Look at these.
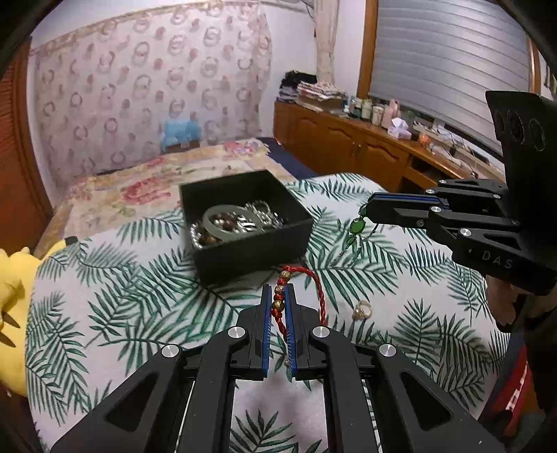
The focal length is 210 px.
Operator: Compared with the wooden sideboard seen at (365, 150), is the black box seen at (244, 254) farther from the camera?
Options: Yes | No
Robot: No
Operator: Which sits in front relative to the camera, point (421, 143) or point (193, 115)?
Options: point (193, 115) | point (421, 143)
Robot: point (421, 143)
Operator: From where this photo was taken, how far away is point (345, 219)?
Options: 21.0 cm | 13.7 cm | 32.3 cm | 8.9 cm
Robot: 32.3 cm
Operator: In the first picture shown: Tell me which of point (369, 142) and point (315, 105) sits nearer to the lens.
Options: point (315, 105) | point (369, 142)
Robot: point (369, 142)
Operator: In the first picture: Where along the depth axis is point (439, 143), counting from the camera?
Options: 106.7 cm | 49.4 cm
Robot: 106.7 cm
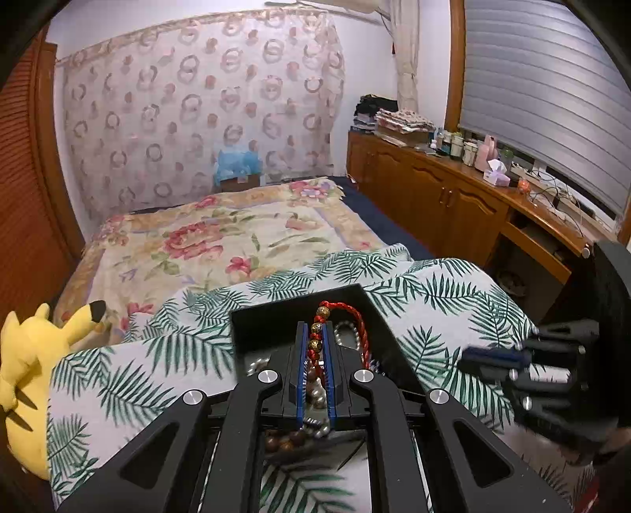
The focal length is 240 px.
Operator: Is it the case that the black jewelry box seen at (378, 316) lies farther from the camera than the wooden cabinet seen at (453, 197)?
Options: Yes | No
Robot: No
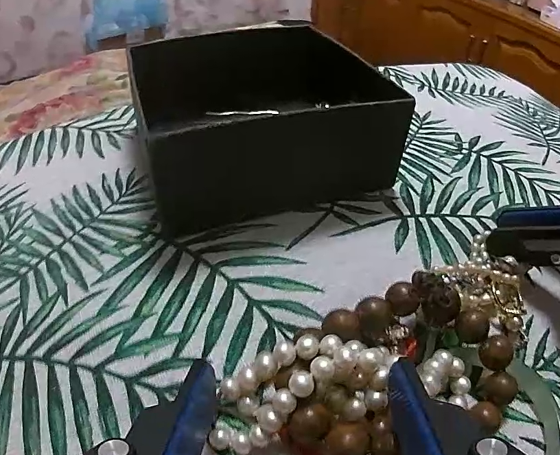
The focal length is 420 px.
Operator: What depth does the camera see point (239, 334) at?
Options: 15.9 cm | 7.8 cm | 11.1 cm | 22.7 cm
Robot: 15.9 cm
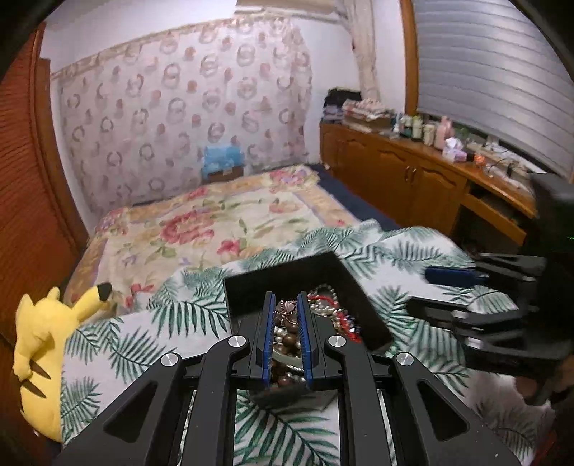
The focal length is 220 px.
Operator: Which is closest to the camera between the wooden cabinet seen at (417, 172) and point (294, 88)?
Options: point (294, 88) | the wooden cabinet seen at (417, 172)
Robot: the wooden cabinet seen at (417, 172)
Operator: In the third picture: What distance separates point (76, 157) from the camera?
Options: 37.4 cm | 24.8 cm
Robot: 24.8 cm
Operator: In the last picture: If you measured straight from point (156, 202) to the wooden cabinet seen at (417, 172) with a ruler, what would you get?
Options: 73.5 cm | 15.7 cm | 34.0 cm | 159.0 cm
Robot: 159.0 cm
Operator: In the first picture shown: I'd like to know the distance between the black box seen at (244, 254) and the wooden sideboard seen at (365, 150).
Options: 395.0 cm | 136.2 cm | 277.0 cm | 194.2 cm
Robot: 136.2 cm
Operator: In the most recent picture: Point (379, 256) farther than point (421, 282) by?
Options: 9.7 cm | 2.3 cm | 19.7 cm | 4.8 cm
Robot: 4.8 cm
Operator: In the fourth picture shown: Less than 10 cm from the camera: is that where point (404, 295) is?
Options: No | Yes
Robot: No
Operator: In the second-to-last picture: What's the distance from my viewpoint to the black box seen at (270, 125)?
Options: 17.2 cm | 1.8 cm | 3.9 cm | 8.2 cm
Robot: 17.2 cm
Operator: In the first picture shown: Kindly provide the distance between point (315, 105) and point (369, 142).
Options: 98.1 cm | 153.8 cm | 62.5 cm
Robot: 62.5 cm
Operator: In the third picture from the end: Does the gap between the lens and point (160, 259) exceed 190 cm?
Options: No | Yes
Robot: No
